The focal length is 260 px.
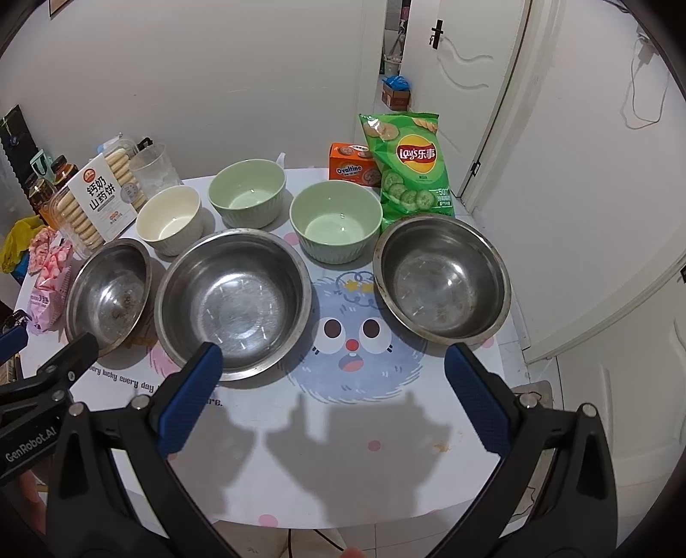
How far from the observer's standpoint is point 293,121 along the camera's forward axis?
0.909m

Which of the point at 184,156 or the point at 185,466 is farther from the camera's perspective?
the point at 184,156

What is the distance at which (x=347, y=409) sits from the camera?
25.6 centimetres

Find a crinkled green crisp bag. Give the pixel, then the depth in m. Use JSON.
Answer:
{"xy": [410, 165], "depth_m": 0.342}

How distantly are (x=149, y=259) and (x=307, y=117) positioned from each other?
0.855 meters

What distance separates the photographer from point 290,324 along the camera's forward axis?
28.1cm

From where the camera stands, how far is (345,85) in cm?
79.2

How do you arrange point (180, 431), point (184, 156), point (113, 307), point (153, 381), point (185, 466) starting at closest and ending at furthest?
point (180, 431) → point (185, 466) → point (153, 381) → point (113, 307) → point (184, 156)

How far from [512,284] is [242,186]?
4.199 ft

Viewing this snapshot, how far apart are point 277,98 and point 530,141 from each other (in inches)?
42.67

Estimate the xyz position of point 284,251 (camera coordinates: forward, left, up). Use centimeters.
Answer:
(30.3, 5.4, 2.2)

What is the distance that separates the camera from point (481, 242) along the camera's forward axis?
12.58 inches

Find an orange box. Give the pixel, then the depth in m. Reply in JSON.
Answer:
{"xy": [352, 168], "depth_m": 0.412}

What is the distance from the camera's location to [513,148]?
931 mm

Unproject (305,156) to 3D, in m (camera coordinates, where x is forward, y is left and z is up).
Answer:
(1.061, 0.113, 0.490)

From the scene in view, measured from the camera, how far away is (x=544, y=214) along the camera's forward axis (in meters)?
0.836

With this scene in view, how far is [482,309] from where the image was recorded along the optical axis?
299 millimetres

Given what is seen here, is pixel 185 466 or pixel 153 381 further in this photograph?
pixel 153 381

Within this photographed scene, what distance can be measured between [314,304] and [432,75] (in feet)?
6.001
